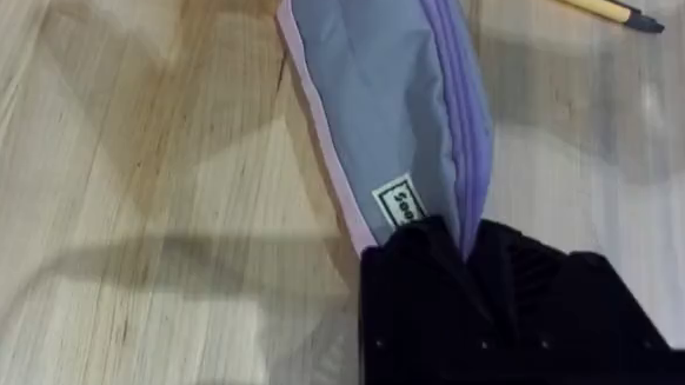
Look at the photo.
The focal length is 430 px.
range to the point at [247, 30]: 27.8 cm
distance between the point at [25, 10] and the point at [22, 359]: 19.4 cm
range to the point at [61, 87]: 24.8 cm
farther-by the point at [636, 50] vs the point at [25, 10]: 8.7 cm
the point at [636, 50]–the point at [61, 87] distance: 41.1 cm
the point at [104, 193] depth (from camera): 24.0 cm
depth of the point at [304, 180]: 26.3 cm
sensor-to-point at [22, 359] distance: 21.5 cm
